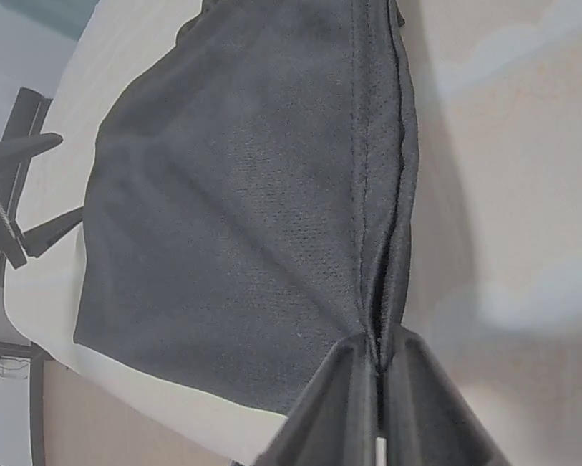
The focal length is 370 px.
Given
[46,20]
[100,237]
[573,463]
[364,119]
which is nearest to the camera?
[573,463]

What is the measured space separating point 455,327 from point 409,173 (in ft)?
0.154

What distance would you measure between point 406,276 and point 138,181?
0.189 m

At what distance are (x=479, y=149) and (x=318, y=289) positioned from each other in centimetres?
6.7

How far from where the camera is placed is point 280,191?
14.2cm

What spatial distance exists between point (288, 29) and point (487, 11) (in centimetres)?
8.9

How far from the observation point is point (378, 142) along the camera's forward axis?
0.113m

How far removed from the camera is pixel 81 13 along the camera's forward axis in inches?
76.54

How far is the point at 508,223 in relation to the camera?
9.0 cm

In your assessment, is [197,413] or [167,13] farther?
[167,13]

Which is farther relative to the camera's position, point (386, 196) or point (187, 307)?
point (187, 307)

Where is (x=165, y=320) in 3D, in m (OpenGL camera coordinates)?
(-0.063, -0.045, -0.190)

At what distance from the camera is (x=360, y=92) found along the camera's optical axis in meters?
0.119

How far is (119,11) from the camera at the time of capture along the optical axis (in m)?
0.614

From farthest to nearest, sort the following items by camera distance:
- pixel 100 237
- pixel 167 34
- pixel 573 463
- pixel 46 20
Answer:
pixel 46 20 > pixel 167 34 > pixel 100 237 > pixel 573 463

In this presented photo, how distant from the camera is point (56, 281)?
44.5 cm

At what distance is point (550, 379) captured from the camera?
78mm

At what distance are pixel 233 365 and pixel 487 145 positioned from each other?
12.3 centimetres

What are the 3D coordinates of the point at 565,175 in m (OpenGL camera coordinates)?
(0.070, 0.012, -0.079)

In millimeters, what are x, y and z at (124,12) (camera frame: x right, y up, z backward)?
(-313, 365, -569)

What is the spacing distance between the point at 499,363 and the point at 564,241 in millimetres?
36

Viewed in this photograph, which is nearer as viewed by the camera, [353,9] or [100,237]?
[353,9]

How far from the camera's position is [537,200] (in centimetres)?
8.5
